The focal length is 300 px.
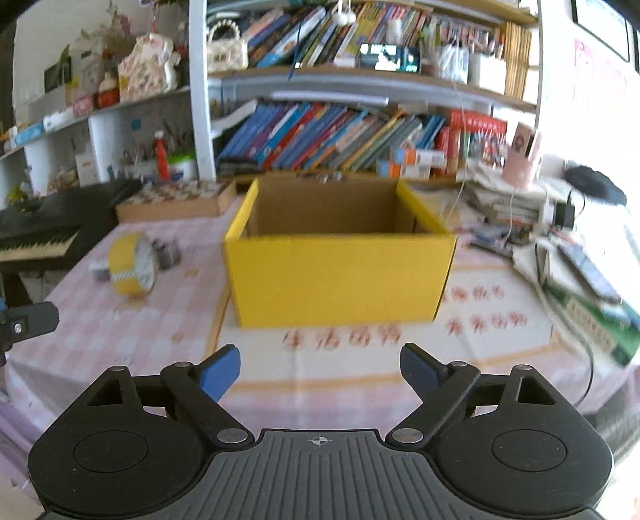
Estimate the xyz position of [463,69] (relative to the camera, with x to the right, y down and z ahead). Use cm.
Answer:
(35.8, -52.4, 55.8)

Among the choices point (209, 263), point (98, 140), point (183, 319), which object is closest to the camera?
point (183, 319)

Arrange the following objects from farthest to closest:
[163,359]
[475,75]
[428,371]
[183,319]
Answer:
[475,75] > [183,319] > [163,359] > [428,371]

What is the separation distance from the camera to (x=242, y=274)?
0.972ft

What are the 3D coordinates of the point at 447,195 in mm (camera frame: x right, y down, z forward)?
(338, -218, 733)

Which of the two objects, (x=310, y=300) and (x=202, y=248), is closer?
(x=310, y=300)

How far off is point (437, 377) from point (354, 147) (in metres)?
0.780

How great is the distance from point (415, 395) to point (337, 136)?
69.1 centimetres

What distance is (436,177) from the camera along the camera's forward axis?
77.0 cm

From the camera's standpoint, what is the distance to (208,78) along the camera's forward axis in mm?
581

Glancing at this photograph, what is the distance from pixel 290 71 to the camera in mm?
575

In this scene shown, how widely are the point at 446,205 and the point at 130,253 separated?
26.62 inches

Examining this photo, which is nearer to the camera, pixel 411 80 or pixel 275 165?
pixel 411 80

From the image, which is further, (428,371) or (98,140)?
(98,140)

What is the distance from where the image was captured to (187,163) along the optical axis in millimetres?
754

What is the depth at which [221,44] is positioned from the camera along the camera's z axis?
20.94 inches

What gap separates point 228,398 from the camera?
261 mm

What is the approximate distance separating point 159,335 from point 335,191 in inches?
13.11

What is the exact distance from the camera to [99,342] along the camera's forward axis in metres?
0.303

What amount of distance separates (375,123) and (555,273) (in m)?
0.593

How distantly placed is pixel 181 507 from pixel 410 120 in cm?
87.6

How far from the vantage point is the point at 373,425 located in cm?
24.4

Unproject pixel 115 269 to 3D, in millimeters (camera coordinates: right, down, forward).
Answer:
(-276, -10, 331)
